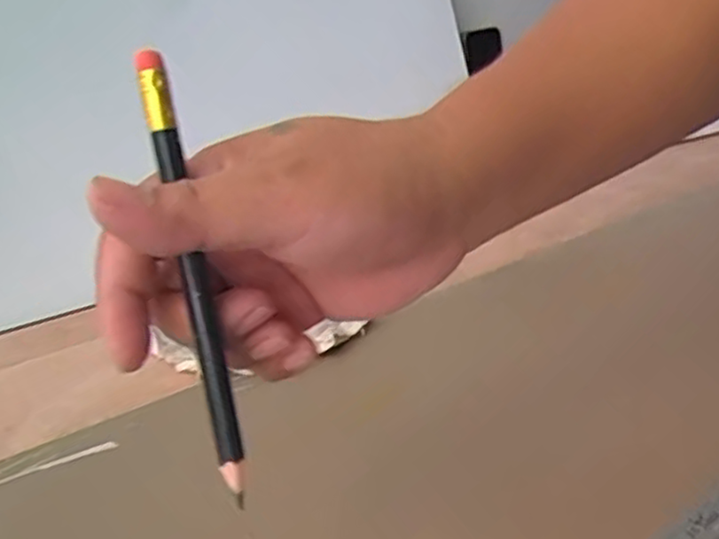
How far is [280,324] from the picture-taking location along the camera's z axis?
251 millimetres

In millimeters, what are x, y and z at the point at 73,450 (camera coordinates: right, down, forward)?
(-163, 103, 396)

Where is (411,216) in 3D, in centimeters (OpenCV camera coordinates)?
(1.7, -1.7, 22.9)

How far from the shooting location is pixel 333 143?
22.2 cm

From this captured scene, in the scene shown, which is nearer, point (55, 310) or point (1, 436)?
point (1, 436)

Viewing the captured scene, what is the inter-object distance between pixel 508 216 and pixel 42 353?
1.279ft

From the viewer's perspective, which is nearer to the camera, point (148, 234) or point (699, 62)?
point (148, 234)

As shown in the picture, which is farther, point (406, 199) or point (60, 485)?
point (60, 485)

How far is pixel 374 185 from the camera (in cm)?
22.1

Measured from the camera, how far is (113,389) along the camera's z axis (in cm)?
45.8

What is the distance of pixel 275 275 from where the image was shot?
26.2 cm

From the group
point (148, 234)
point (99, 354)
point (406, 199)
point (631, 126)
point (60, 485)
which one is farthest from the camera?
point (99, 354)

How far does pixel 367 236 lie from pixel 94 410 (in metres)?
0.286

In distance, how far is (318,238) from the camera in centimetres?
21.7

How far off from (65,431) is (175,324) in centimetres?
22.1

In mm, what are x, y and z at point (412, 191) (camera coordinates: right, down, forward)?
(17, -25, 227)

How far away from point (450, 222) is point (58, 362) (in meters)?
0.362

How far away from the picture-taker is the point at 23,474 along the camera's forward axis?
380mm

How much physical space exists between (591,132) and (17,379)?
0.407m

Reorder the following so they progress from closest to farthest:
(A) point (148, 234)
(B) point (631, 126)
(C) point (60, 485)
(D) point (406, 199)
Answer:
(A) point (148, 234) < (D) point (406, 199) < (B) point (631, 126) < (C) point (60, 485)

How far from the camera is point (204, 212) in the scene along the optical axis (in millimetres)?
207

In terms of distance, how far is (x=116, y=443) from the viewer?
1.321ft

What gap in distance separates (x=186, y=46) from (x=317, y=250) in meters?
0.233
